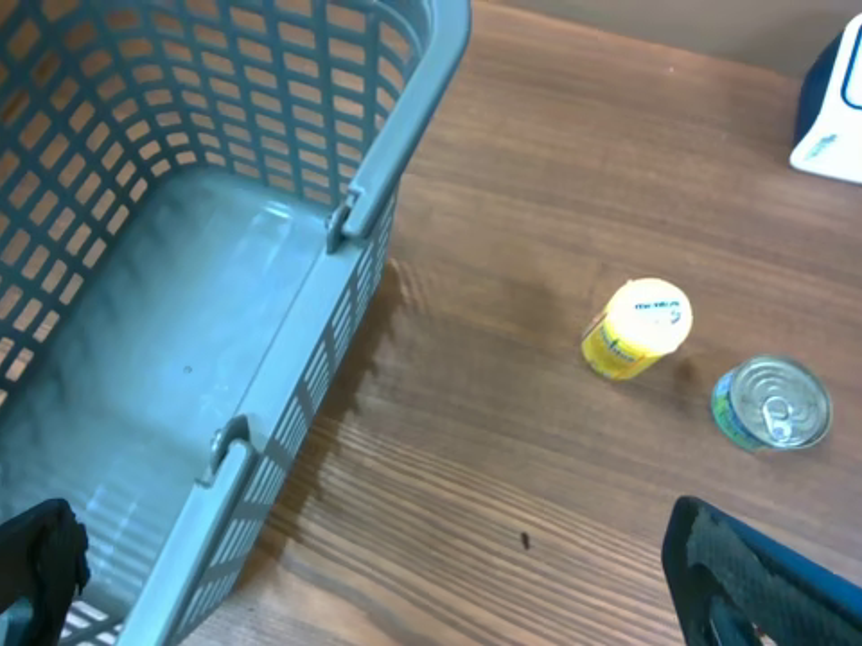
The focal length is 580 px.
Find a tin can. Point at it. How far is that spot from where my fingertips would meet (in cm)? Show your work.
Where the fingertips would meet: at (368, 530), depth ≈ 9.5 cm
Tin can: at (771, 395), depth ≈ 45.2 cm
Forward = object depth - fingertip depth = 45.2 - 9.5 = 35.7 cm
Right of the fingertips ≈ 31.1 cm
Down from the fingertips ≈ 2.2 cm
Distance = sqrt(forward^2 + right^2 + down^2) = sqrt(35.7^2 + 31.1^2 + 2.2^2) = 47.4 cm
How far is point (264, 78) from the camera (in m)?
0.410
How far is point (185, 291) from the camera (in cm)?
50.2
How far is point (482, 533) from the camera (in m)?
0.453
